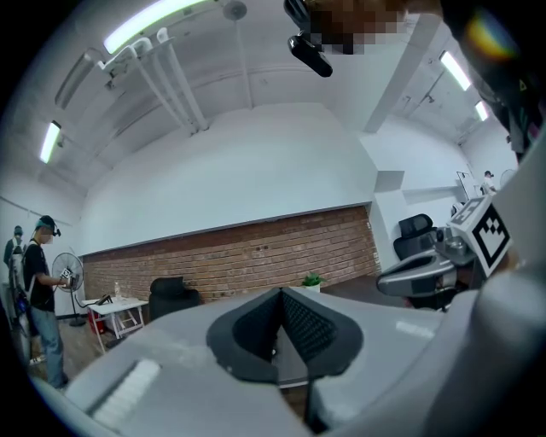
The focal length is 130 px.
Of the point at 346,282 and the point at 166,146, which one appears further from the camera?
the point at 166,146

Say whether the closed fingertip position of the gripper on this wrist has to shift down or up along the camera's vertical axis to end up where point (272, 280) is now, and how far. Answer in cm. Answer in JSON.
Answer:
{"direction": "down", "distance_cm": 44.8}

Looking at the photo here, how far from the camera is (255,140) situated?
1250 mm

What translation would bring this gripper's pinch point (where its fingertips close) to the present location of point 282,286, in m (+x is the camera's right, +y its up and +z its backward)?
(0.054, -0.494, -0.887)

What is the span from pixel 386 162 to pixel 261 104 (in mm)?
1738

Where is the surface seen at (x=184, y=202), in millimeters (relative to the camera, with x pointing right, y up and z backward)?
(-868, 170, -1077)

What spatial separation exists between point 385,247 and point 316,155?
3.566ft

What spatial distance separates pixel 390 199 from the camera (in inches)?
38.40

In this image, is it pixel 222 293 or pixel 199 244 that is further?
pixel 199 244

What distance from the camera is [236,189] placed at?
1091 mm

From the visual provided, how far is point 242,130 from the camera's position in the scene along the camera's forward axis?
1312 millimetres

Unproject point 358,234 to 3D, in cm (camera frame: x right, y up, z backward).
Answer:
(78.9, -13.1, -109.1)

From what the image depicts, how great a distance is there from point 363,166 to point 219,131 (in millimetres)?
1656

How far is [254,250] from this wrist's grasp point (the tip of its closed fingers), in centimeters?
101.4

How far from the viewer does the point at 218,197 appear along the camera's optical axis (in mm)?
1076

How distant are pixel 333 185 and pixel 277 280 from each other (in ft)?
3.17

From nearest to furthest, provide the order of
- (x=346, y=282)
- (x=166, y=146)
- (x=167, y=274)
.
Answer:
(x=346, y=282) → (x=167, y=274) → (x=166, y=146)

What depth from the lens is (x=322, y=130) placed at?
129.2cm

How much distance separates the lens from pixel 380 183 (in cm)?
95.0

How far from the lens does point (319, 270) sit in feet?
3.35

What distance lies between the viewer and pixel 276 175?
3.665 feet

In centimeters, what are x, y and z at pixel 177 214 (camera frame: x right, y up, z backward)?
(-93.4, 5.5, -104.9)

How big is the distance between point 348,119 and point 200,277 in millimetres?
2316

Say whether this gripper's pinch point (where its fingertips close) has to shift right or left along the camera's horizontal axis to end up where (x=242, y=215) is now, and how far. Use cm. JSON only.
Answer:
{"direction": "left", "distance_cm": 27.4}

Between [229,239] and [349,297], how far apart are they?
3.432 feet

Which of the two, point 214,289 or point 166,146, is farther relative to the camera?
point 166,146

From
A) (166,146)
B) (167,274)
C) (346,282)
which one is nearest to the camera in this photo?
(346,282)
